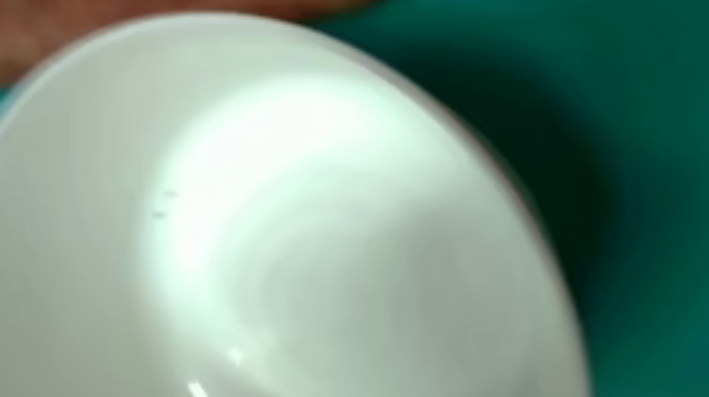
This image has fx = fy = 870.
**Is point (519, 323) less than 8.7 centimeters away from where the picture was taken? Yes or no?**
No.

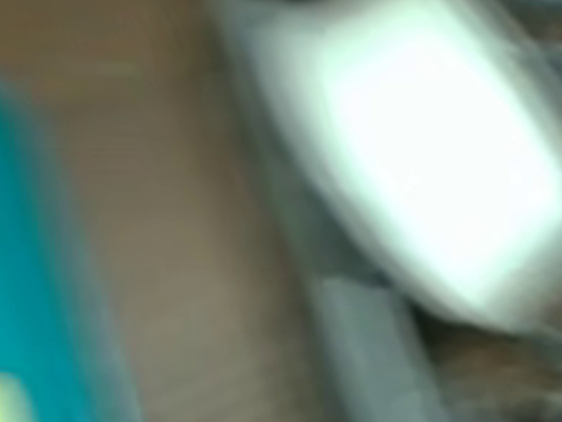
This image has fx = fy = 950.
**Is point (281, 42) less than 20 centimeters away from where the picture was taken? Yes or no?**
No.

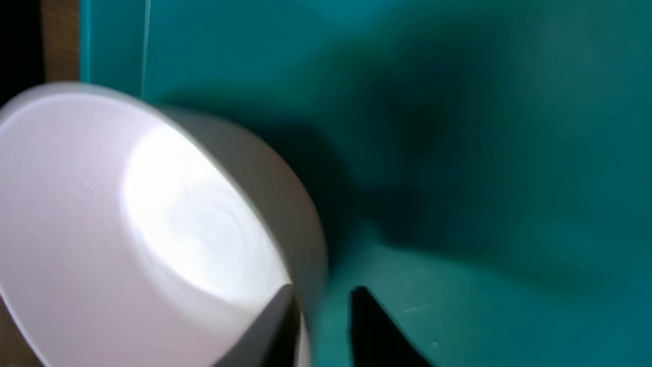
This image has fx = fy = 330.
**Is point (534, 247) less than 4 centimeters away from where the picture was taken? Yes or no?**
No.

